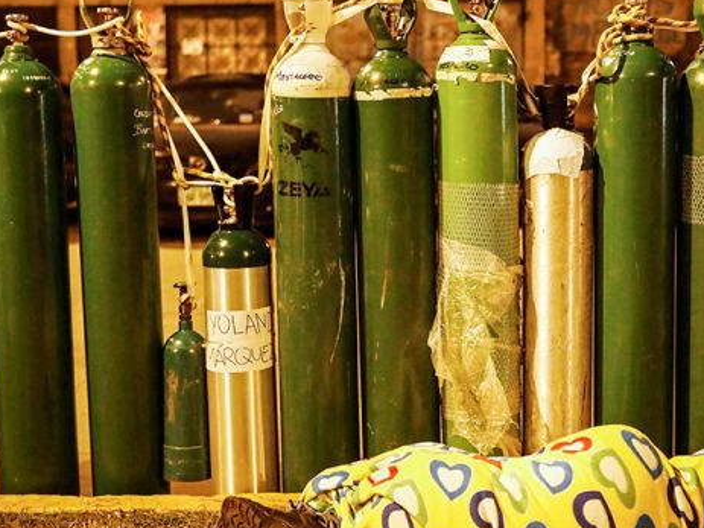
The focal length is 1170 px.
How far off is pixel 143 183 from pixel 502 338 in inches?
40.2

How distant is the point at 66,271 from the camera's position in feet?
10.4

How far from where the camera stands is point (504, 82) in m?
2.92

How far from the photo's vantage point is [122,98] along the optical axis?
3.05 m

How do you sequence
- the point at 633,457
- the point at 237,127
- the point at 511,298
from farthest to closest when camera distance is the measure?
the point at 237,127
the point at 511,298
the point at 633,457

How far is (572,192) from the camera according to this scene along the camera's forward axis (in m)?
2.95

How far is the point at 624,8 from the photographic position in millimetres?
2928

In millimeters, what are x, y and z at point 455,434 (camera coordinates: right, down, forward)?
(269, 441, 3032)

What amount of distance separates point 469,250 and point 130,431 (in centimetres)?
103

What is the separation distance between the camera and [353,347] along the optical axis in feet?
10.3

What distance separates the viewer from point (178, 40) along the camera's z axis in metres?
24.2

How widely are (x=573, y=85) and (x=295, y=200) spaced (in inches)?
31.9

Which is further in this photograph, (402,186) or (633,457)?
(402,186)

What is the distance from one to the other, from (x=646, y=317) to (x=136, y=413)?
137 cm

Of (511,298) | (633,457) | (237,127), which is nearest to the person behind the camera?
(633,457)

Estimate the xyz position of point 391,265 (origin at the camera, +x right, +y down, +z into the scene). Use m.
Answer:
(0.10, 0.00, 3.03)

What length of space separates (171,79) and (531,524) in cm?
2036

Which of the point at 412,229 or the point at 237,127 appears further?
the point at 237,127

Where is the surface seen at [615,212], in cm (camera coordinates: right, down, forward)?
(67, -13, 293)

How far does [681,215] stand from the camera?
9.73 feet

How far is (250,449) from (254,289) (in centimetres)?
43

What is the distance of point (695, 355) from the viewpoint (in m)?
2.97

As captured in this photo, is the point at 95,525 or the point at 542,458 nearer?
the point at 542,458
